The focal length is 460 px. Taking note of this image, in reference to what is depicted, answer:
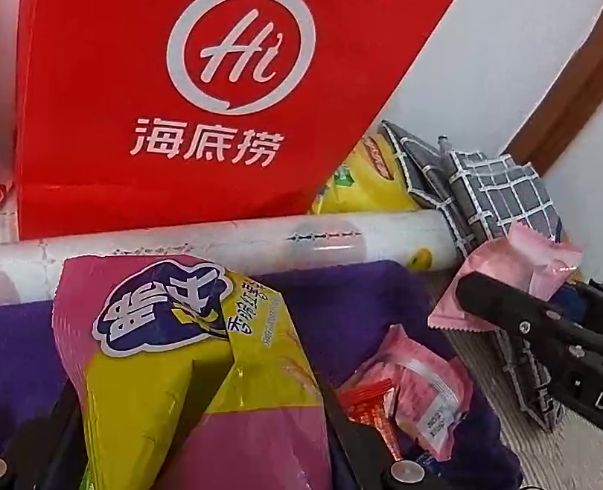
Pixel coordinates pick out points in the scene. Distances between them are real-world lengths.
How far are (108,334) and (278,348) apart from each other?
37mm

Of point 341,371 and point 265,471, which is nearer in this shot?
point 265,471

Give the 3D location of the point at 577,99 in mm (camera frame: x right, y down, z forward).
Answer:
(430, -217, 581)

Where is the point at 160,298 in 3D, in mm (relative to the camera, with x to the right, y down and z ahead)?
(-32, 12, 100)

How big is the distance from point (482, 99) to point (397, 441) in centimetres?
46.7

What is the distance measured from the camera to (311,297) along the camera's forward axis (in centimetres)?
32.1

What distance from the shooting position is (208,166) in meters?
0.28

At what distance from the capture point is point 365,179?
1.379 feet

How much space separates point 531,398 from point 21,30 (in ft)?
1.58

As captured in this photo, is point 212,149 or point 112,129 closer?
point 112,129

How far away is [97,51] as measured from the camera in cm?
19.3

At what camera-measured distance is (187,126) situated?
0.835 feet

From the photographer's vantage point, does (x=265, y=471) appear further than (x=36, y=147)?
No

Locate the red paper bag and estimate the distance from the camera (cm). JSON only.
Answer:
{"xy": [213, 33], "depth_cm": 21.4}

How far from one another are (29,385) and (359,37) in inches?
10.53

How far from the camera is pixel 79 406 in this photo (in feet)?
0.28

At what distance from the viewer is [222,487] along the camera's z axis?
77 millimetres

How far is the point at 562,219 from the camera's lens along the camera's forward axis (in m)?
0.65
